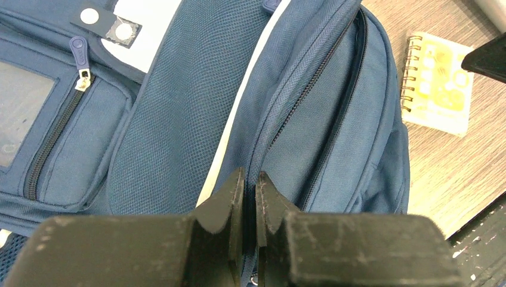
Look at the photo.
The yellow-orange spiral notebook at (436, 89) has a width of 8.0 centimetres.
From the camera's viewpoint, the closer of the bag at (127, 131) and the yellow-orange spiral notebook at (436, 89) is the bag.
